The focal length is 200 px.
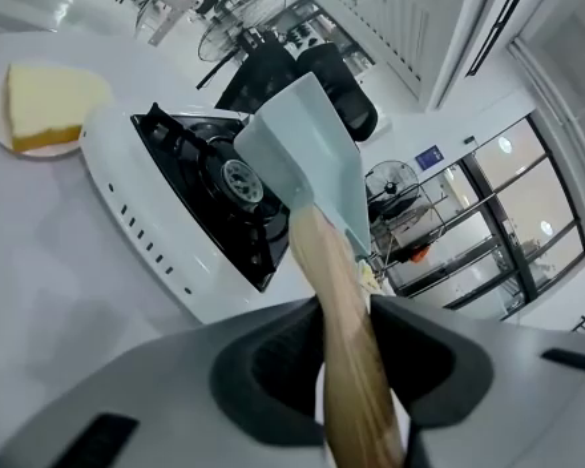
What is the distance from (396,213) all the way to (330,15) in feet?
15.335

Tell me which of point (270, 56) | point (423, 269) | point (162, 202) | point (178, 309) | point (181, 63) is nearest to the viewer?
point (162, 202)

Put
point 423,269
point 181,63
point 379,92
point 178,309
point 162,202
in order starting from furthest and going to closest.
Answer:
point 423,269 → point 379,92 → point 181,63 → point 178,309 → point 162,202

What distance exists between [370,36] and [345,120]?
13.600ft

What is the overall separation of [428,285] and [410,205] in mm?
1748

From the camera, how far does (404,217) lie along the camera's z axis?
297.6cm

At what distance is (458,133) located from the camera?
2379mm

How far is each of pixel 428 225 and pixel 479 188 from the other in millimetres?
1205

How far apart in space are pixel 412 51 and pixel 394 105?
1.002 m

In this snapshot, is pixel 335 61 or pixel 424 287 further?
pixel 424 287

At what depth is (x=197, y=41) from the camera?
226.7 cm

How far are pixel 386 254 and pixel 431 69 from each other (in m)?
3.053

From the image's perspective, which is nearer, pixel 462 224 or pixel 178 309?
pixel 178 309

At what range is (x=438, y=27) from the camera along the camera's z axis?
97.3cm

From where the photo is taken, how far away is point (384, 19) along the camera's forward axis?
189.5cm

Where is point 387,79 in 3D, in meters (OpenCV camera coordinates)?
(1.599, -2.821, 2.696)

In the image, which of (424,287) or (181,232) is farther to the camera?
(424,287)

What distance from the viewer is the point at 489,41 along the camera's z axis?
112.8 cm

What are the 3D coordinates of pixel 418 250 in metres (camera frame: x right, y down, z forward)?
(2.077, 0.342, 2.960)

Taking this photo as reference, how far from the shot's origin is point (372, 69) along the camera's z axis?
2.759 meters

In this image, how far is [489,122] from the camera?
6.726ft

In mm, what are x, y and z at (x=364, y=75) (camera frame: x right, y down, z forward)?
(1204, -2950, 2845)

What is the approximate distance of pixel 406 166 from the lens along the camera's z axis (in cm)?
284.4
